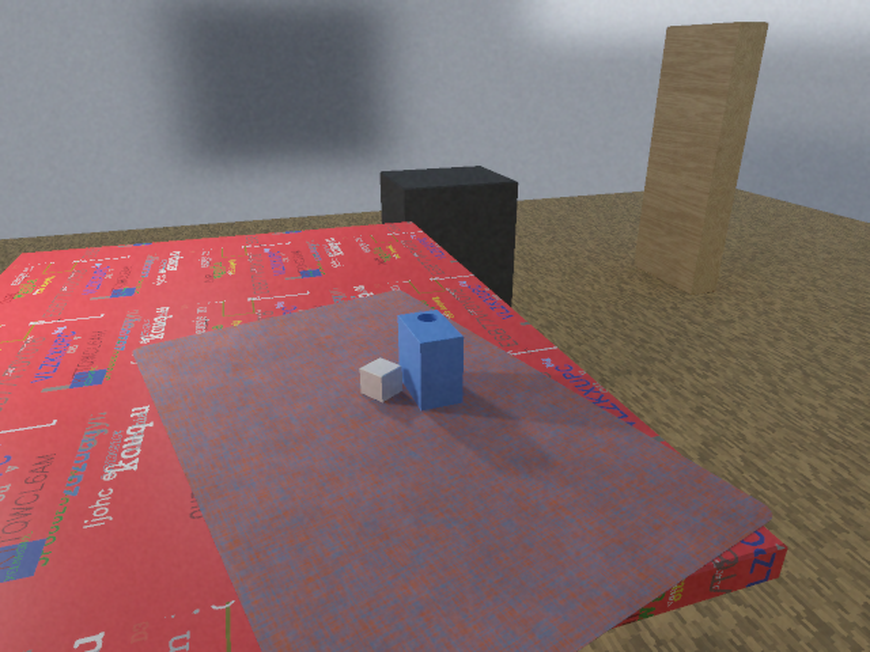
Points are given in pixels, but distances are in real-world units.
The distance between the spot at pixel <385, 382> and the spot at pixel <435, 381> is 0.046 m.
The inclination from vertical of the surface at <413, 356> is 0°.
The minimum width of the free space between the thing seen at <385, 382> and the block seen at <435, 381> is 0.005 m.
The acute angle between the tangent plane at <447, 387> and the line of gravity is 0°.
